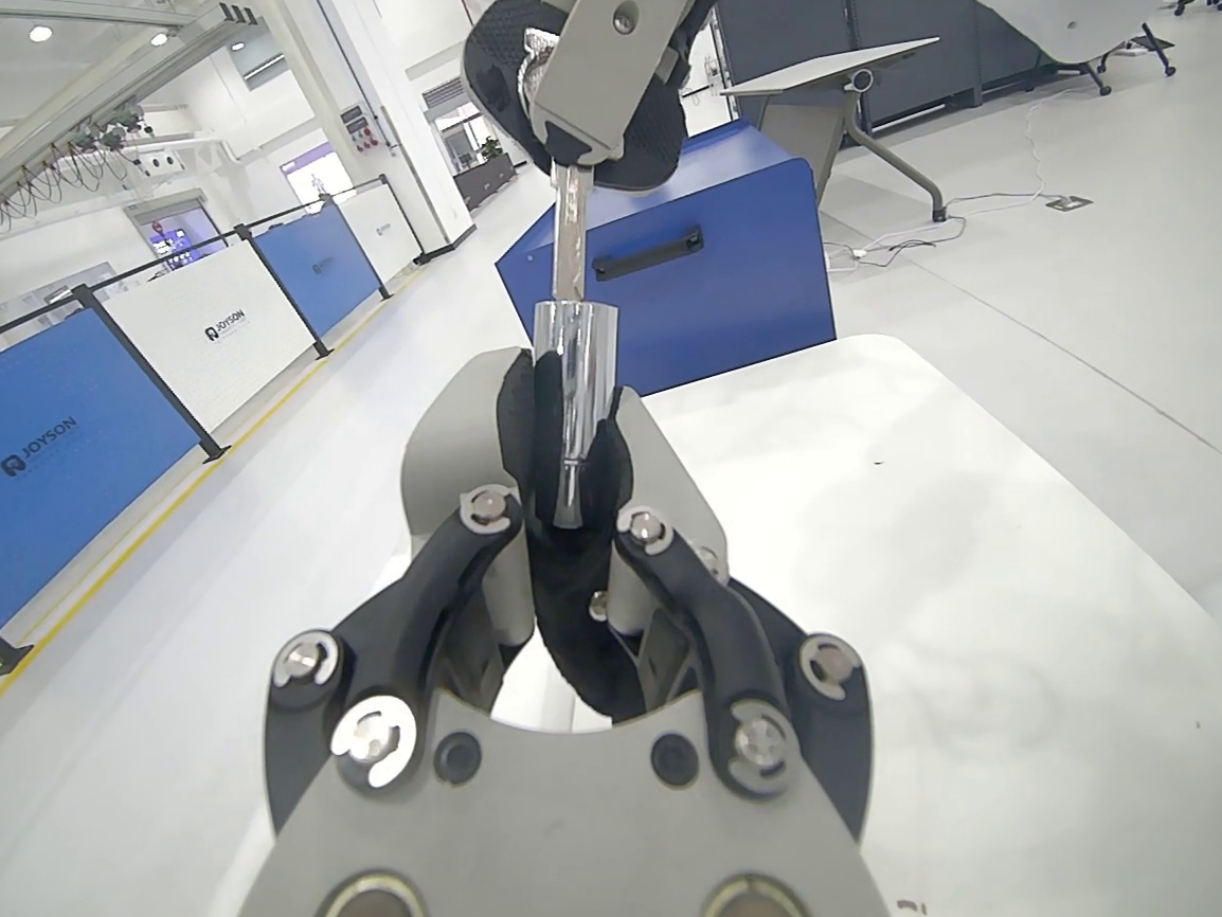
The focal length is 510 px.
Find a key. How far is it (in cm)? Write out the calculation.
Location: (568, 232)
Endpoints: (570, 300), (573, 166)
Apparent span = √((573 - 570)² + (300 - 166)²) = 134 px
Real span ≈ 3.1 cm
Depth = focal length · real span / apparent span = 510 · 3.1 / 134 = 11.8 cm
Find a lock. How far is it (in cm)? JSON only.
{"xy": [572, 384], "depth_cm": 11.6}
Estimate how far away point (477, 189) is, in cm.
741.8
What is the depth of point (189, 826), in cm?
102.6
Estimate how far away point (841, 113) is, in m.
1.987
